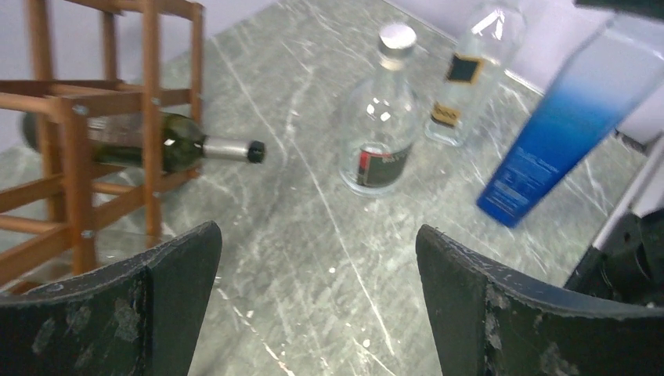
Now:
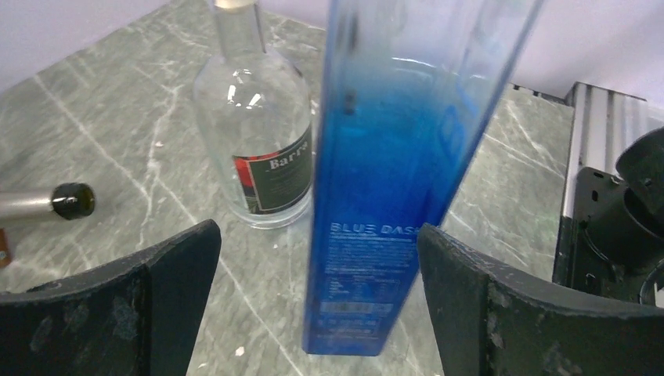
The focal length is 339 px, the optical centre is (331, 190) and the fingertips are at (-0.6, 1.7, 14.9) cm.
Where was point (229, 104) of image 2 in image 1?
[368, 116]
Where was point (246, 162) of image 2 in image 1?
[367, 155]
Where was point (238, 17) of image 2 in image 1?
[393, 75]
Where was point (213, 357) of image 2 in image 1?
[316, 269]
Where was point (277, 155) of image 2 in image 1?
[389, 155]
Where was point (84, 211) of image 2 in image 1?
[259, 160]
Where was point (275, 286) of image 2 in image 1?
[361, 236]
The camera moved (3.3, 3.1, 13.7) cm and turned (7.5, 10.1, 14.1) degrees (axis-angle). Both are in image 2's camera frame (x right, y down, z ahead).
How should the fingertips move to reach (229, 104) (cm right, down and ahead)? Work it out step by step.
In image 1: (368, 116)
Lens distortion: small
Without the rotation = (368, 116) rotated by (-7.5, -10.1, -14.1) degrees = (295, 162)
Parallax in x = 295 - 229 = 66 px
Pixels from centre = 295 - 331 = -36 px
Depth = (focal length · move right - pixels from centre · move ahead) / parallax = (339 · 3.3 - (-36) · 13.7) / 66 = (1118.7 - (-493.2)) / 66 = 1611.9 / 66 = 24.4 cm
Right of the camera = (x - centre x) · depth / focal length = (229 - 331) · 24.4 / 339 = -7.3 cm
Down from the camera = (y - centre y) · depth / focal length = (104 - 190) · 24.4 / 339 = -6.2 cm
From the fingertips = (right, down, depth) - fingertips = (-7.3, -6.2, 24.4) - (-0.6, 1.7, 14.9) = (-6.7, -7.9, 9.5) cm
Is that point where the fingertips would close? no
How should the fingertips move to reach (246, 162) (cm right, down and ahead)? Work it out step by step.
In image 1: (367, 155)
Lens distortion: small
Without the rotation = (367, 155) rotated by (-7.5, -10.1, -14.1) degrees = (303, 199)
Parallax in x = 303 - 246 = 57 px
Pixels from centre = 303 - 331 = -28 px
Depth = (focal length · move right - pixels from centre · move ahead) / parallax = (339 · 3.3 - (-28) · 13.7) / 57 = (1118.7 - (-383.6)) / 57 = 1502.3 / 57 = 26.4 cm
Right of the camera = (x - centre x) · depth / focal length = (246 - 331) · 26.4 / 339 = -6.6 cm
Down from the camera = (y - centre y) · depth / focal length = (162 - 190) · 26.4 / 339 = -2.2 cm
From the fingertips = (right, down, depth) - fingertips = (-6.6, -2.2, 26.4) - (-0.6, 1.7, 14.9) = (-6.0, -3.9, 11.5) cm
Is that point where the fingertips would close? no
